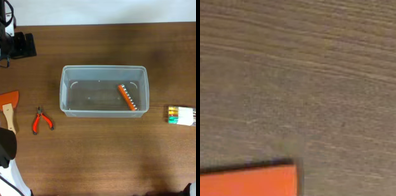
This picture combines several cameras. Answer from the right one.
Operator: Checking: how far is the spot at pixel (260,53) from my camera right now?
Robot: 13.4 in
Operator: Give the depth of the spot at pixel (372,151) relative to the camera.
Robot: 12.6 in
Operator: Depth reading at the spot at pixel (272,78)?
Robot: 13.3 in
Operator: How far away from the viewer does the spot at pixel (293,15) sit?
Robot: 13.2 in
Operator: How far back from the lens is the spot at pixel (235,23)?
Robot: 13.5 in
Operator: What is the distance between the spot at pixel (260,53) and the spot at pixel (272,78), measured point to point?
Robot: 0.8 in
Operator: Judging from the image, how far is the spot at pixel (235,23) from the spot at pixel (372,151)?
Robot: 5.8 in
